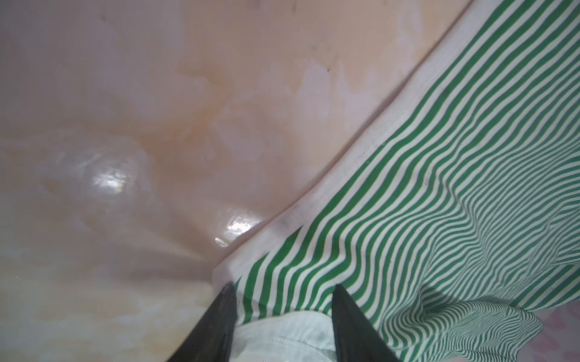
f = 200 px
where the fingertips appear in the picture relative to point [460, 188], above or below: below
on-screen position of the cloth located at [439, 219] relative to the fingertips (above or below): above
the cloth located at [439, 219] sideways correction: right 11.4 centimeters
